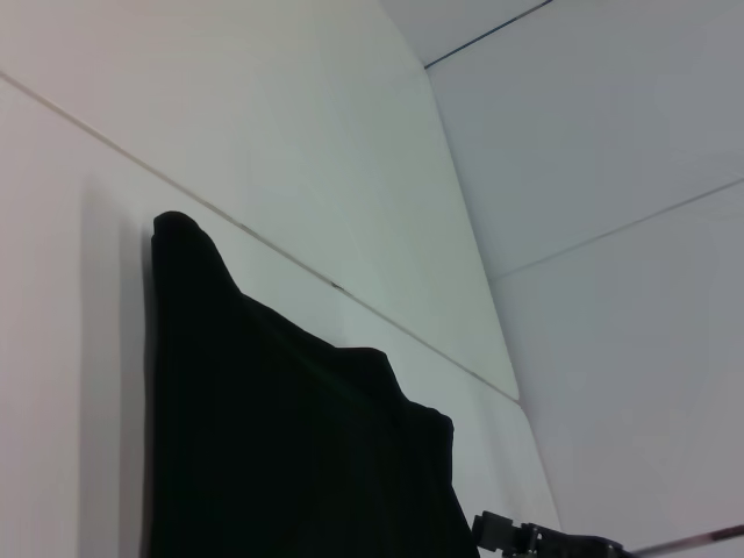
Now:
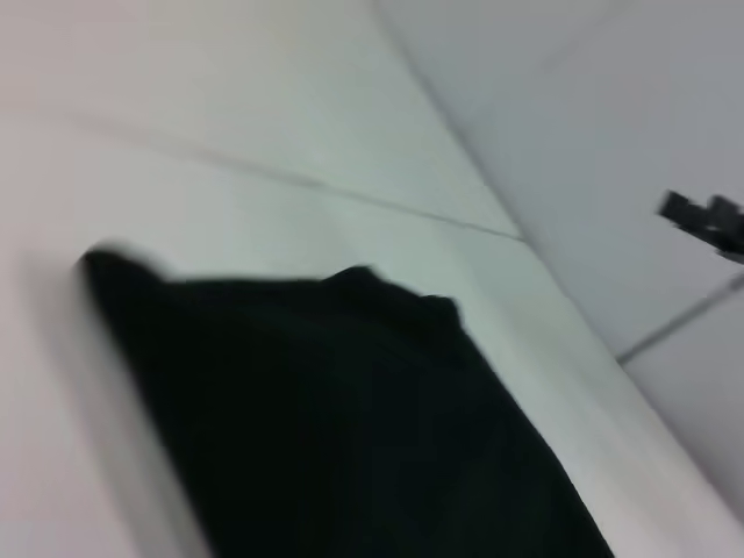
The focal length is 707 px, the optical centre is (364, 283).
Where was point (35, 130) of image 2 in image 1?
[41, 165]
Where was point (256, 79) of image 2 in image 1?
[299, 168]
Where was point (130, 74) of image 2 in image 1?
[170, 131]
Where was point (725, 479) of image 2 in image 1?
out of view
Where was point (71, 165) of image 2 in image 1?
[66, 213]
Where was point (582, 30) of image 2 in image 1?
[630, 214]
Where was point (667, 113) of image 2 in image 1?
[692, 322]
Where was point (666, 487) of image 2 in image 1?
out of view
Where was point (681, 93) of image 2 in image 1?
[711, 308]
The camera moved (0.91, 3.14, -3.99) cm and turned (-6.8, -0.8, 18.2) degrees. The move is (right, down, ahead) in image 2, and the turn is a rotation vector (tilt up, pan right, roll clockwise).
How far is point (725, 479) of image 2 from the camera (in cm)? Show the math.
Same point in image 1: out of view, so can't triangulate
Estimated depth ≈ 83.9 cm
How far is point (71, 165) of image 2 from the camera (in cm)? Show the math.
Same point in image 1: (66, 213)
Lens distortion: small
Corrected for the turn = (66, 213) rotated by (6.8, 0.8, -18.2) degrees = (54, 225)
Shift in y = 225 - 165 = 60 px
Pixels from centre = 225 - 283 = -58 px
Depth = (focal length × move down - pixels from centre × move ahead) / shift = (707 × 3.14 - (-58) × (-3.99)) / 60 = (2219.98 - 231.42) / 60 = 1988.56 / 60 = 33.1 cm
